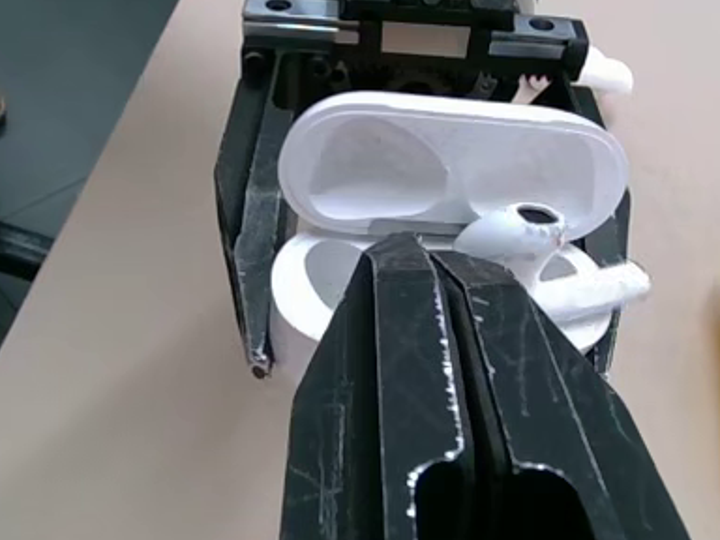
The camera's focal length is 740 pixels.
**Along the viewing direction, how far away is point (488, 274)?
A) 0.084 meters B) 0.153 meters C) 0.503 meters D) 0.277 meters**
A

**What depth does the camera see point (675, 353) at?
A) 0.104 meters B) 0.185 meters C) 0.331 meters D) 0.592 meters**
C

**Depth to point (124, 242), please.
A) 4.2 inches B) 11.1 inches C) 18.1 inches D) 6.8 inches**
B

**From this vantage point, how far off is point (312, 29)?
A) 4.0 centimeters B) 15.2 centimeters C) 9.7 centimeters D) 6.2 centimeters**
B

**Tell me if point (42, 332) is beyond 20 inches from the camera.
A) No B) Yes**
A

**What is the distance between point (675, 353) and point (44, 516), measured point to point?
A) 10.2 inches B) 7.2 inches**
A

